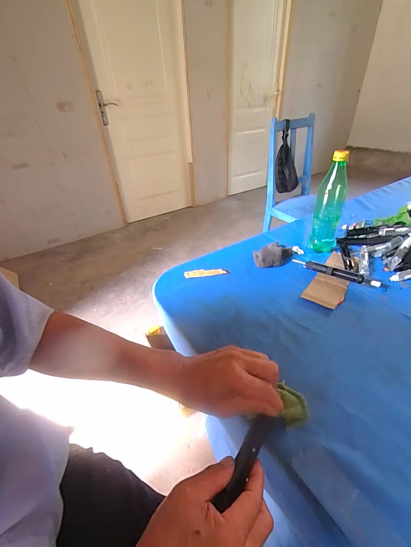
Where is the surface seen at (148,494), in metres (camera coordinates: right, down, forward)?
(-0.077, 0.299, 0.339)

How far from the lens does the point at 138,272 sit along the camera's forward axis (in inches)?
68.14

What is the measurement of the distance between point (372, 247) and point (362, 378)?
0.406 metres

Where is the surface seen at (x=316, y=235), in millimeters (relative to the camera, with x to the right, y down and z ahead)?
(286, -98, 647)

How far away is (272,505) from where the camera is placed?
15.66 inches

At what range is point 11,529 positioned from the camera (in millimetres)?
245

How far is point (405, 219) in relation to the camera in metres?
0.721

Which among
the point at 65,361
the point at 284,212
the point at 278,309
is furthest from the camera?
the point at 284,212

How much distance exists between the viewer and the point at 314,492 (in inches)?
10.51

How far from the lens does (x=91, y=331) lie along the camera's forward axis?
0.355 m

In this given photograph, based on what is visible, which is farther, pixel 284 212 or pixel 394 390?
pixel 284 212

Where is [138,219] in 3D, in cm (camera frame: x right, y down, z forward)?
(-68.3, -55.0, 254.1)

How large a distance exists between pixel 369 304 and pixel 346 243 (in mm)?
233

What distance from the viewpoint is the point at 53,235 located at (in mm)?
2025

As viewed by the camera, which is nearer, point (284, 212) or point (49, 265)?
point (284, 212)

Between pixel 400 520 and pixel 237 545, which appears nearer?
pixel 237 545

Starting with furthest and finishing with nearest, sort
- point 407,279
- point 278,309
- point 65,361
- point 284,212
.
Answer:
point 284,212 > point 407,279 > point 278,309 > point 65,361

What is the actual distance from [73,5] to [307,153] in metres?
1.565

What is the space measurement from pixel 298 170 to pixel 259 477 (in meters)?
1.558

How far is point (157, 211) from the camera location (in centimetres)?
256.3

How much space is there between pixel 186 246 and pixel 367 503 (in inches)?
72.38

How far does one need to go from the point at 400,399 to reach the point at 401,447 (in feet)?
0.212

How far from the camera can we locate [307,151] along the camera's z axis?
1.457 m
